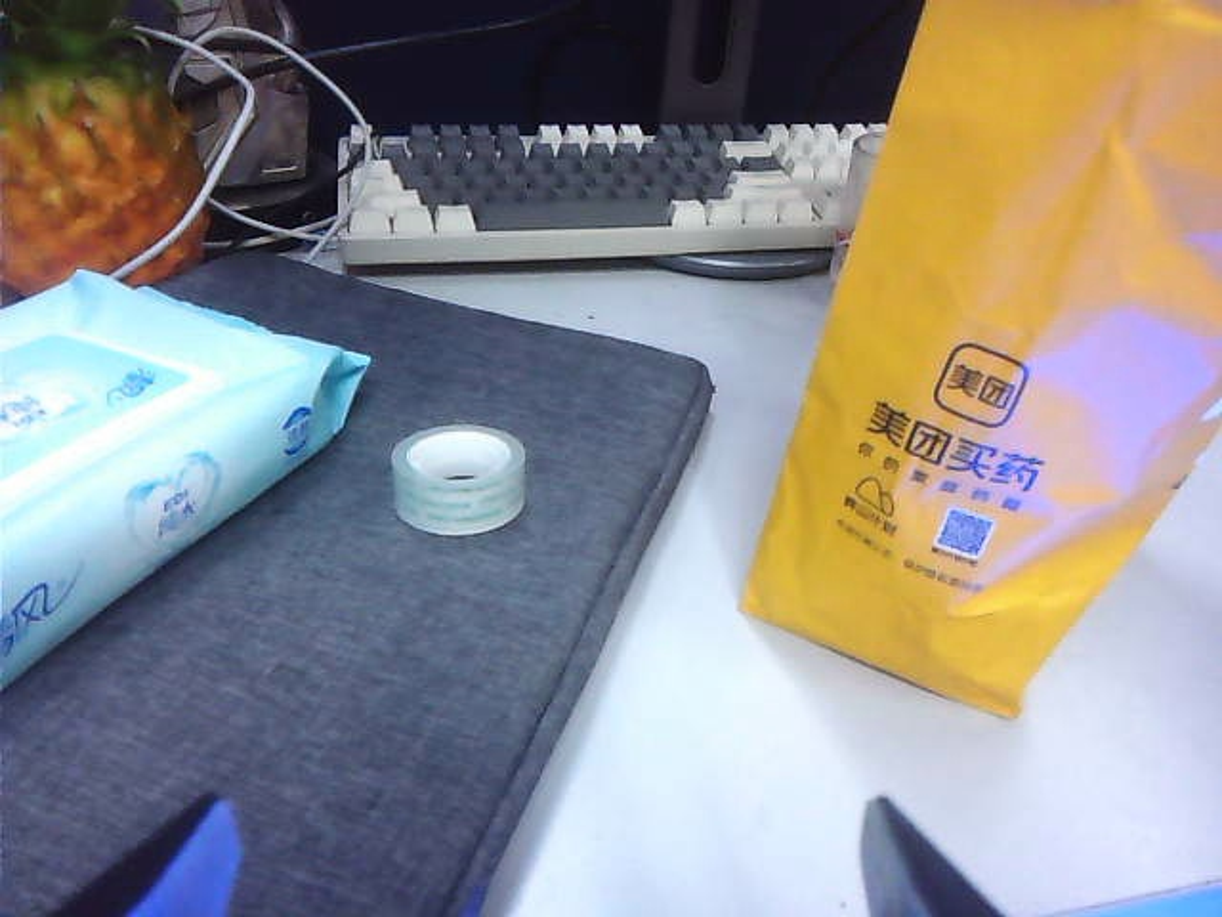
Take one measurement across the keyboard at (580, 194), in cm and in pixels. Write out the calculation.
Actual size ~ 31.8 cm
Endpoints: (338, 194), (837, 194)
Apparent size = 837 - 338 = 499 px
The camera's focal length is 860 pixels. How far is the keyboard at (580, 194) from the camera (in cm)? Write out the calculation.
Distance from the camera = focal length * actual size / apparent size = 860 * 31.8 / 499 = 54.8 cm
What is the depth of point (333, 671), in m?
0.245
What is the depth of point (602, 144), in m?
0.590
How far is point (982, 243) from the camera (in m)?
0.213
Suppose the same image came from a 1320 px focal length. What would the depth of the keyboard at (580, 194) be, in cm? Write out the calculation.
Distance from the camera = focal length * actual size / apparent size = 1320 * 31.8 / 499 = 84.1 cm
